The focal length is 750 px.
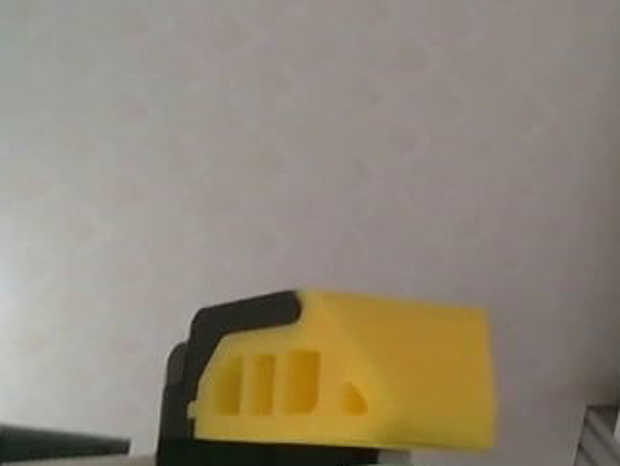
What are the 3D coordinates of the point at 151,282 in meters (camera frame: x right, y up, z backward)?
(-0.133, -0.044, -0.672)

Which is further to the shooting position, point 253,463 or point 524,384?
point 524,384

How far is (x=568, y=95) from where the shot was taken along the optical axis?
0.664 m

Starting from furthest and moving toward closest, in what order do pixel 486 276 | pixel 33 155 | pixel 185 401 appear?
1. pixel 486 276
2. pixel 33 155
3. pixel 185 401

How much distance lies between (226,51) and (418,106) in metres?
0.165

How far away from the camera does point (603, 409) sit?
0.725m

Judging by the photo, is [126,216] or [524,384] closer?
[126,216]

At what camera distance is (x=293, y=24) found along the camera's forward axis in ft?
2.095

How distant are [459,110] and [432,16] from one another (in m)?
0.081

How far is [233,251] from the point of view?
67.2cm

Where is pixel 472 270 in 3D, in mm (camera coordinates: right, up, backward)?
(152, -35, -693)

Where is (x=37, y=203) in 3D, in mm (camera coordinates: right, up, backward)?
(-216, 22, -652)

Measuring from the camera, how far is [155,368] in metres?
0.689

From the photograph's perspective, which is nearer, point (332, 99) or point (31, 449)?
point (31, 449)

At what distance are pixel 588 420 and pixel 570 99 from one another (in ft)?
1.062

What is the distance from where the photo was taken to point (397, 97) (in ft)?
2.151

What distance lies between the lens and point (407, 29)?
0.645 m

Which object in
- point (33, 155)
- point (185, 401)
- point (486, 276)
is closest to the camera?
point (185, 401)

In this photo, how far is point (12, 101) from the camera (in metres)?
0.635

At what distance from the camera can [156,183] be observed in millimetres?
656

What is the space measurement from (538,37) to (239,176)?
28.5 centimetres

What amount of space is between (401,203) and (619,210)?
0.698 feet
